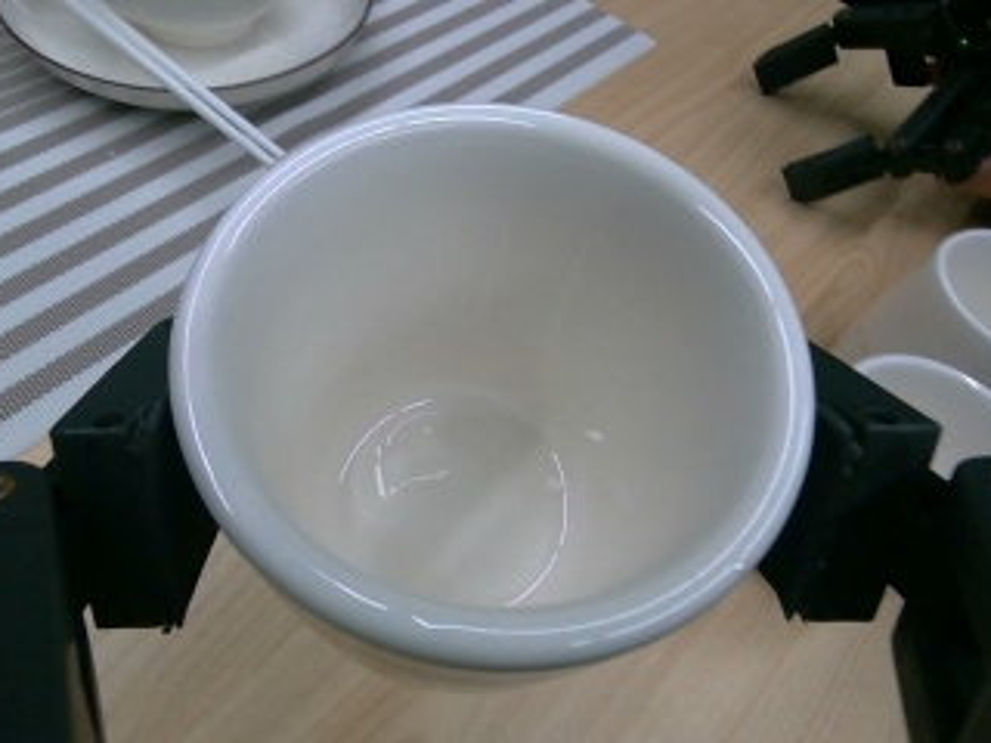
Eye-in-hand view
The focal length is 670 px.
(1) Does the white cup have a width larger than 3.2 cm?
Solution: yep
(2) How far does the white cup lie from the point of view of this shot? Use centimetres.
Solution: 12.9 cm
